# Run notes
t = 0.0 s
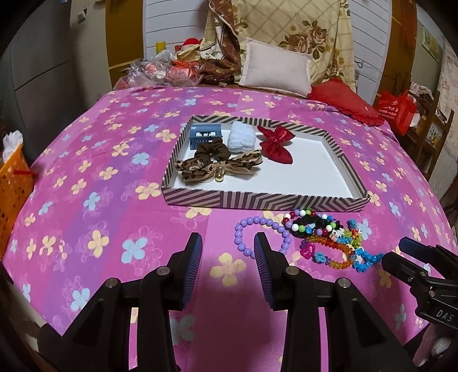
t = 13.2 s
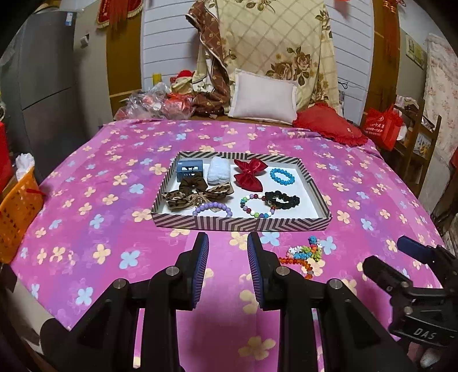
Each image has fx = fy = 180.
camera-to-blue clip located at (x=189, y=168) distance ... 42.5 cm
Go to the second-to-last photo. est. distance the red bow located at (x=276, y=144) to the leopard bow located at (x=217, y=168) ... 14.0 cm
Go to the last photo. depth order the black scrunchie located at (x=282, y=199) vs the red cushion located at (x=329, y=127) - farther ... the red cushion
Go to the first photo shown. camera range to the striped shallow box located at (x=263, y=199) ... 22.7 cm
